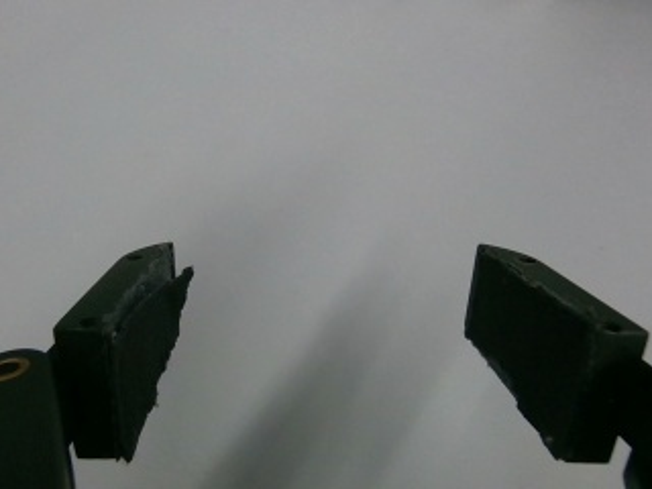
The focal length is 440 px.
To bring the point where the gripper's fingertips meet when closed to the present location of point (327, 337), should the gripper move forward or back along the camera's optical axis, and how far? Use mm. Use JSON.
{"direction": "forward", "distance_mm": 50}

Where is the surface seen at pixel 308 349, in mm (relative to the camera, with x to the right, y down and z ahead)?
(-7, 38, 161)

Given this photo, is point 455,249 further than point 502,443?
Yes

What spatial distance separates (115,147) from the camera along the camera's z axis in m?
0.196

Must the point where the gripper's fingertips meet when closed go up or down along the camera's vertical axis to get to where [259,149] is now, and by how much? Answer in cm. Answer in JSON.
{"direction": "up", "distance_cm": 5.2}

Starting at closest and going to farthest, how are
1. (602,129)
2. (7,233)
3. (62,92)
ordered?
(7,233), (62,92), (602,129)

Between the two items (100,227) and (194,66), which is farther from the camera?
(194,66)

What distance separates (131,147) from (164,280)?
0.427ft

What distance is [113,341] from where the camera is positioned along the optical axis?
0.064 m

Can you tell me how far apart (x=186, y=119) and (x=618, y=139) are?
8.33 inches

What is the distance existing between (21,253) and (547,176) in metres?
0.231

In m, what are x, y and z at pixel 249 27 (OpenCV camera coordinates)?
(-0.044, -0.123, 0.246)

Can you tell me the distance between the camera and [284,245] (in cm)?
18.0

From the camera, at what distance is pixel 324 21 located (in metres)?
0.254

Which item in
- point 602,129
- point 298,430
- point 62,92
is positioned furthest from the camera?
point 602,129

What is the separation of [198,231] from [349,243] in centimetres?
6.2

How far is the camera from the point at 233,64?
23.0cm

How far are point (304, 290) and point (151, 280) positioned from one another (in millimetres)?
91

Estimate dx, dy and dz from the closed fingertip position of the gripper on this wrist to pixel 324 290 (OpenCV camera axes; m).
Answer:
(0.000, 0.010, 0.059)

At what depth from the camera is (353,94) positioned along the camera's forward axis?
227 millimetres

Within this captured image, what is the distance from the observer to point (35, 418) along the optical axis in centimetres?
5.3

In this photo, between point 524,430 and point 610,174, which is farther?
point 610,174

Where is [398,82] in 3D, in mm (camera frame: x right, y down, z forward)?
(37, -84, 234)

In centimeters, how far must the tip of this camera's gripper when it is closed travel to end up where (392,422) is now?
6.9

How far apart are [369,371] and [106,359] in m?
0.110

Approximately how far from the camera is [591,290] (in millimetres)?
186

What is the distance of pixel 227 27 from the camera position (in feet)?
0.803
